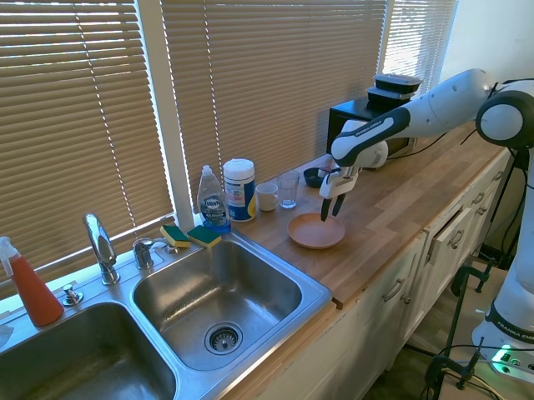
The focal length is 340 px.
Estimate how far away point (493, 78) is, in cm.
69.9
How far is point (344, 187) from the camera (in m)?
1.141
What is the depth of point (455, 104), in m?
0.730
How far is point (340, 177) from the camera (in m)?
1.082
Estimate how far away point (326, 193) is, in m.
1.064
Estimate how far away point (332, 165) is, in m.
1.104
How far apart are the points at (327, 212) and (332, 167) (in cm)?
15.0
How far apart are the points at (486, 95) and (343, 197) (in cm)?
57.0
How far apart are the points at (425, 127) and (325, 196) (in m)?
0.369
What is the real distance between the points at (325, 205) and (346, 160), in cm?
22.6
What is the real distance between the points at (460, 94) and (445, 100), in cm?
3.2
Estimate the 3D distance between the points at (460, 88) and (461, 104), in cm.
3.4
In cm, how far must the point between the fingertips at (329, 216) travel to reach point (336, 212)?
4.1
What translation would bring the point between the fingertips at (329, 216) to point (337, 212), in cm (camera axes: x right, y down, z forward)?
3.4, -1.1, 2.1
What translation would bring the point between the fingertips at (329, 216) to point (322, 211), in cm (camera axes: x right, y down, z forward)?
-3.2, -1.9, -4.9
